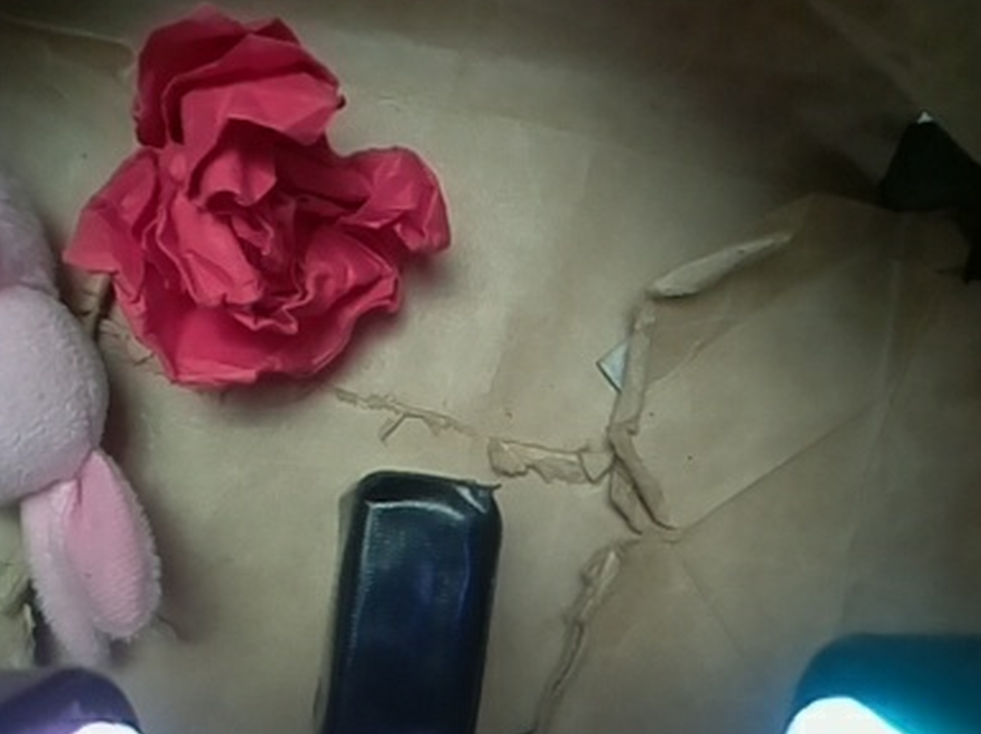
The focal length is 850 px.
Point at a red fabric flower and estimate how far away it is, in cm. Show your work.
Location: (243, 240)
Opposite edges: (135, 107), (353, 325)
Apparent size = sqrt((353 - 135)^2 + (325 - 107)^2) = 308 px
True size ≈ 5.0 cm
Distance from the camera = focal length * true size / apparent size = 850 * 5.0 / 308 = 13.8 cm
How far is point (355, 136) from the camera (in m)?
0.17
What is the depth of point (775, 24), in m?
0.16
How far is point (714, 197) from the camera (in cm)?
17.2
